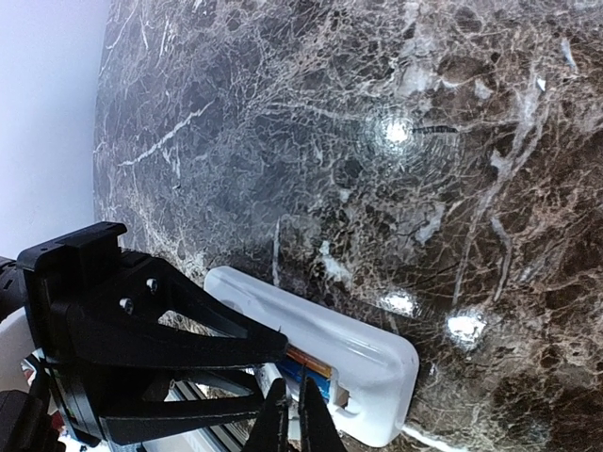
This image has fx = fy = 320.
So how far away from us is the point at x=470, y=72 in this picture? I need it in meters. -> 0.082 meters
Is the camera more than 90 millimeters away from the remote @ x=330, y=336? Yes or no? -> yes
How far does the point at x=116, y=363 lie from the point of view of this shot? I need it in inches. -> 3.8 inches
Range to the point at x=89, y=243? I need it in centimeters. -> 11.5 centimeters
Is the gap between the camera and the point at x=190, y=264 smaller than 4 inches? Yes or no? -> no
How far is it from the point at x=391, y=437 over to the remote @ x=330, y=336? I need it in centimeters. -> 4.8 centimeters
